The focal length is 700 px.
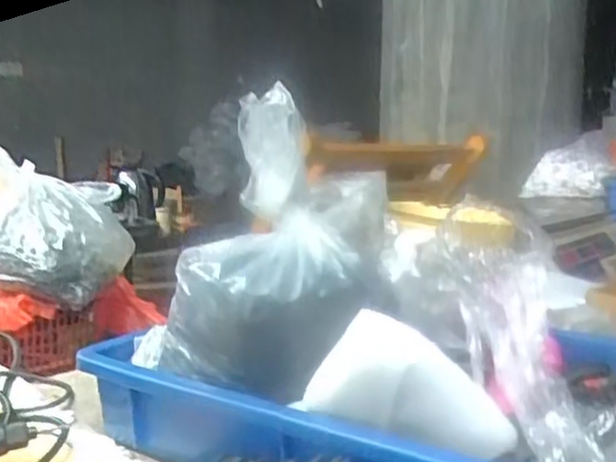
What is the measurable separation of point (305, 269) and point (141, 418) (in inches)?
7.07

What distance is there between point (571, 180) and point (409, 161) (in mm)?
451

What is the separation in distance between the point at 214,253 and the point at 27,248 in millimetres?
480

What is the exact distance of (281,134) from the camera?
1.729 feet

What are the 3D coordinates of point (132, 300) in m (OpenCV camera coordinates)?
(-0.260, 0.103, 1.036)

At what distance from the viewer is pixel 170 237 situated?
2.288 metres

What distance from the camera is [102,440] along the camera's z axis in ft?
1.864

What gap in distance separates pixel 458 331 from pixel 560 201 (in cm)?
101.3

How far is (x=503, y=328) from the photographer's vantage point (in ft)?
1.483

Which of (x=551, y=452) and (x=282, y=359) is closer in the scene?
(x=551, y=452)

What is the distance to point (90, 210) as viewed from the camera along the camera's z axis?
98.9cm

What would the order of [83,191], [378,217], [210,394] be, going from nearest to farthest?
1. [210,394]
2. [378,217]
3. [83,191]

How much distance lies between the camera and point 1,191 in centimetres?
94.8

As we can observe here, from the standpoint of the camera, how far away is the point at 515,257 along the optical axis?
466 mm

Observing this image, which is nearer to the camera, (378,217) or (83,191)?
(378,217)

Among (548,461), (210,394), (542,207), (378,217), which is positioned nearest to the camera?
(548,461)

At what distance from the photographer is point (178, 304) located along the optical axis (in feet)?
1.727

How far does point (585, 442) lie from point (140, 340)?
362mm

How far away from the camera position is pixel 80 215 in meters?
0.970

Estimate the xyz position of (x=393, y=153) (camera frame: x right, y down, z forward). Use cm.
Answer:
(15.1, -13.6, 123.3)

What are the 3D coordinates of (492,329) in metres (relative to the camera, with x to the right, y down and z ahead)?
(0.120, 0.064, 0.452)

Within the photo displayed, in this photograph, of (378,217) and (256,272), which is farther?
(378,217)

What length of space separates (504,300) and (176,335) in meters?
0.243
